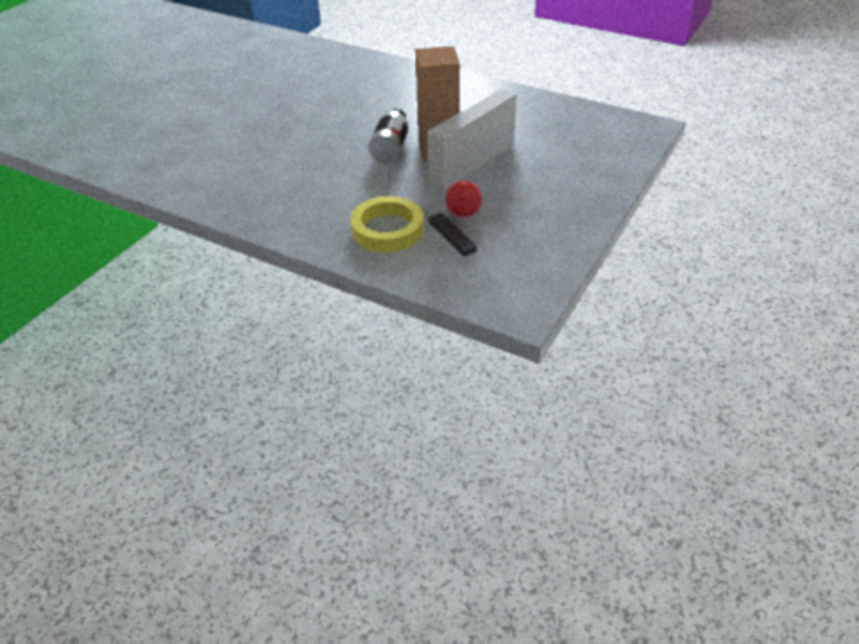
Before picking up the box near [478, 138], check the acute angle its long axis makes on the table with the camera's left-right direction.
48°.
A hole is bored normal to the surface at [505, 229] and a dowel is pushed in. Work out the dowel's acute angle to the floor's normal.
0°.
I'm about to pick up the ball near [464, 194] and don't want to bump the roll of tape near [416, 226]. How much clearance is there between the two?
3.9 cm.
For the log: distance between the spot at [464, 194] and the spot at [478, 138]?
14.6 cm.
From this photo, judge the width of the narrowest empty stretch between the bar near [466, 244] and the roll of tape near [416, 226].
0.9 cm.
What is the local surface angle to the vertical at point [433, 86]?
0°.
